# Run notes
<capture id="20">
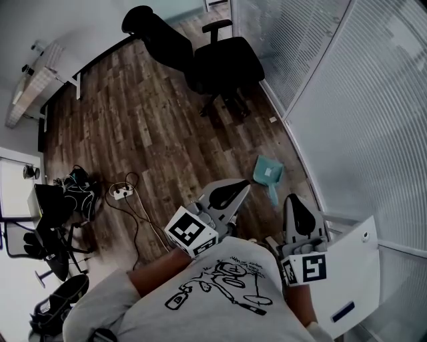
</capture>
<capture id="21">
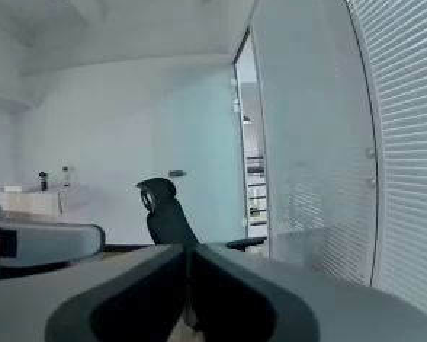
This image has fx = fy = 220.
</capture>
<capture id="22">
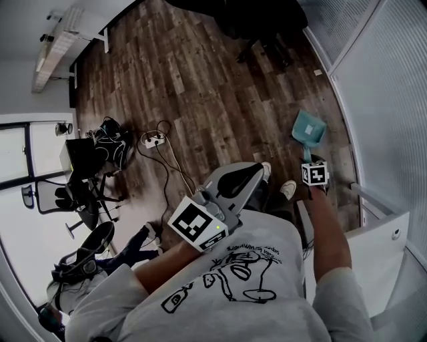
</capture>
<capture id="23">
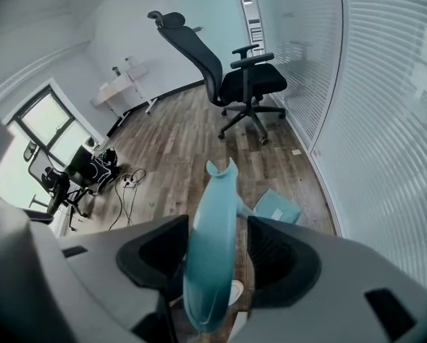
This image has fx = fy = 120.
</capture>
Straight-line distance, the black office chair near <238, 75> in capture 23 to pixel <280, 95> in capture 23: 53 cm.
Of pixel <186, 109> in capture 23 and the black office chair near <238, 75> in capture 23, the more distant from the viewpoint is pixel <186, 109> in capture 23.
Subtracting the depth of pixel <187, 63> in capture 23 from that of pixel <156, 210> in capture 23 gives -85 cm.
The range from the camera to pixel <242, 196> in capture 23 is 78 cm.
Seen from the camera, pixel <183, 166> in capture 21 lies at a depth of 268 cm.
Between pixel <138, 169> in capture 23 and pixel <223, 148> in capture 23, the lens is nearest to pixel <223, 148> in capture 23.
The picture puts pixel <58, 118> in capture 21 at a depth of 250 cm.
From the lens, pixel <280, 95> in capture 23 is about 101 cm away.
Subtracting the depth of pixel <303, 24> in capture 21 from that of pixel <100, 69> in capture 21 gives 159 cm.
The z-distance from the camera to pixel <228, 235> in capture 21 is 278 cm.
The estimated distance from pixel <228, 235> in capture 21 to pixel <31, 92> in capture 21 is 344 cm.
